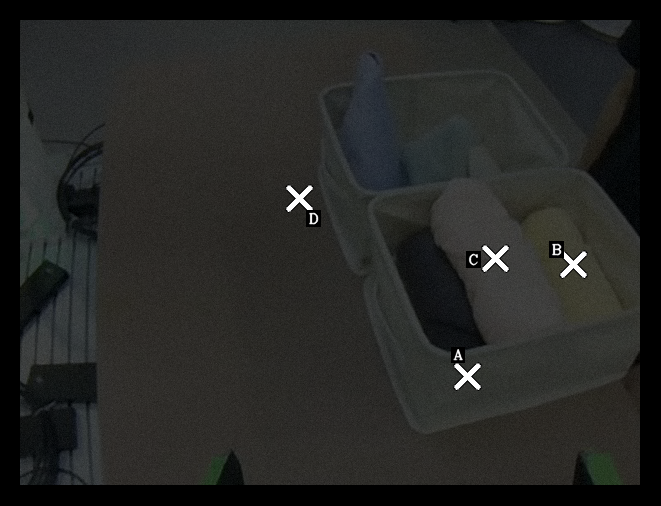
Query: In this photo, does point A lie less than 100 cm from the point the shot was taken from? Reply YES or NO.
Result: YES
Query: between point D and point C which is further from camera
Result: That would be point D.
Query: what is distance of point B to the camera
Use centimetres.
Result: Approximately 66.0 cm.
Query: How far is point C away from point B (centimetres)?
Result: I'd say 13.5 cm.
